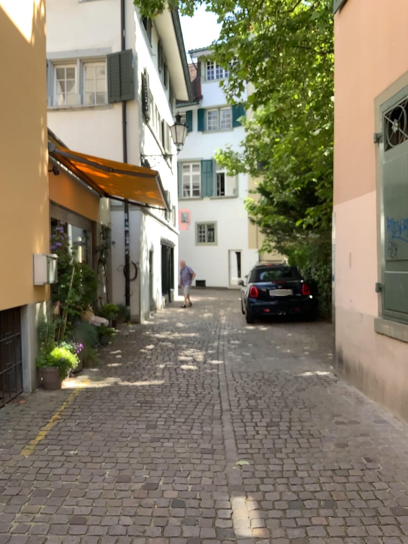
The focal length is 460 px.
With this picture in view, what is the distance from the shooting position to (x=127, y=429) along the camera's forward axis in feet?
13.1

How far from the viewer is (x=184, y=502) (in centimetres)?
280

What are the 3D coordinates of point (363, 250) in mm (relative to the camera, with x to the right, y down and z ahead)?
(1695, -226, 4859)

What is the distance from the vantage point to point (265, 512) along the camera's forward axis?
2.68 m

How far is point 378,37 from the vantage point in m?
4.48

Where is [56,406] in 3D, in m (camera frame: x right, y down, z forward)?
(-1.48, 1.36, 4.64)

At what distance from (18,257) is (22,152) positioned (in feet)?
3.71

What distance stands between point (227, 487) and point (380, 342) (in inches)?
95.1

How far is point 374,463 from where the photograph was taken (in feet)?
10.7

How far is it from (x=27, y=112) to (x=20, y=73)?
1.26ft

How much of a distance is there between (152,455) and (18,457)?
99cm

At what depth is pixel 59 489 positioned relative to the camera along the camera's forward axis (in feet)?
9.63

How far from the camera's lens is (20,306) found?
4896mm

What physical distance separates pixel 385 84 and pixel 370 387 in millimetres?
2972

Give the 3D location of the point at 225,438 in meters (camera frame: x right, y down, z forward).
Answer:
(0.18, 1.38, 3.82)

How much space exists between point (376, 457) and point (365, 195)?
265 centimetres

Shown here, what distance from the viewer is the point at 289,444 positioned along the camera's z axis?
3654 millimetres

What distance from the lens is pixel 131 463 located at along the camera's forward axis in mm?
3324
